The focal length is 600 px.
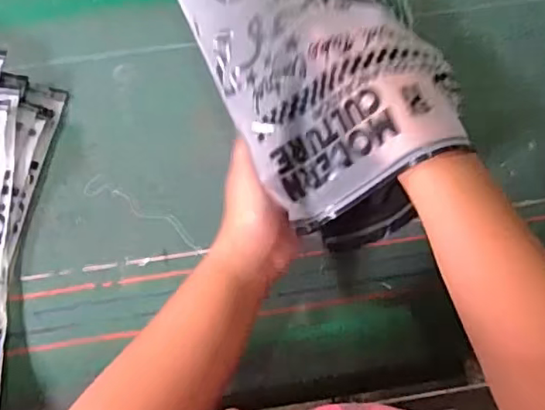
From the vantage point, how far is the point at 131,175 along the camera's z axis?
0.571 meters

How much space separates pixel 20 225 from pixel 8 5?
0.247 m

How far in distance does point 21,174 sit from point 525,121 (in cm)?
47.9

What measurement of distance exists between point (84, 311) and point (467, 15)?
1.551ft

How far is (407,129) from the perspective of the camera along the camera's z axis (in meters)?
0.385

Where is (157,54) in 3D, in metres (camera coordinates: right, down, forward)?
(-0.117, -0.153, 0.614)

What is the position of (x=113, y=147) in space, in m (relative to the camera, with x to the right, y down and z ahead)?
(-0.152, -0.055, 0.580)

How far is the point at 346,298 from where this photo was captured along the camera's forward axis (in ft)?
1.760

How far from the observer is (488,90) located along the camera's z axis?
1.943ft

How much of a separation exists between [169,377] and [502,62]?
439 mm

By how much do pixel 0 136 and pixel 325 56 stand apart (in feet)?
1.028

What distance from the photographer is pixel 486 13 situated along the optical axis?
628mm

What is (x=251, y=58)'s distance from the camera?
0.445m

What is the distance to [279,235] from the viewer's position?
0.448 metres

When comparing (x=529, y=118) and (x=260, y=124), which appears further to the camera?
(x=529, y=118)

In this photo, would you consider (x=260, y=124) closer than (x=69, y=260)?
Yes

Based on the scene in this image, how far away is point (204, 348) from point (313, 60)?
21.0 centimetres

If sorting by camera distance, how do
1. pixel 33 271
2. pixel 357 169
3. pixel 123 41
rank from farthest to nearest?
pixel 123 41 → pixel 33 271 → pixel 357 169

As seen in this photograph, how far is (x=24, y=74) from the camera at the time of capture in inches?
23.40

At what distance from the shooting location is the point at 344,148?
0.411 m

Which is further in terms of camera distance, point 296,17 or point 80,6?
point 80,6

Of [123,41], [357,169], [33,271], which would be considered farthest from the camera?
[123,41]

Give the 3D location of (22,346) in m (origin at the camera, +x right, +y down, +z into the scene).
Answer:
(-0.212, 0.119, 0.519)
